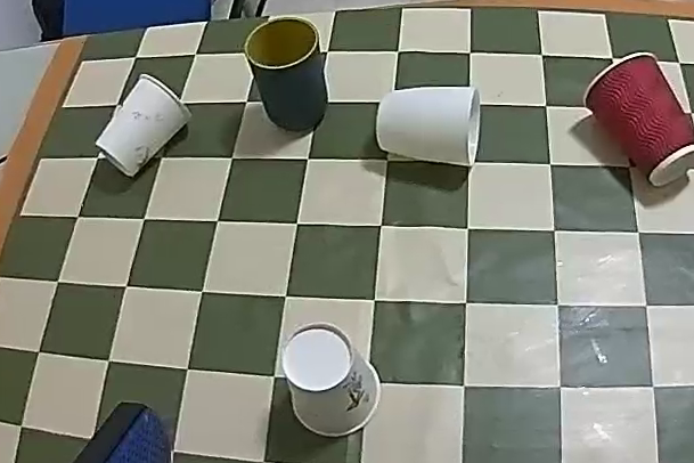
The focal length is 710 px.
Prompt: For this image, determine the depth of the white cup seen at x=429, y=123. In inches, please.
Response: Somewhere near 26in.

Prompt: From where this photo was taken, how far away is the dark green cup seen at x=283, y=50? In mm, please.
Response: About 701mm.

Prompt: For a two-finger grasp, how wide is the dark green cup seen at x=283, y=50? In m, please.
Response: 0.07m wide.

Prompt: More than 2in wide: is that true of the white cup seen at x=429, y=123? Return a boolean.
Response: true

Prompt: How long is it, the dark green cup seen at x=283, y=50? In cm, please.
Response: Somewhere around 12cm.

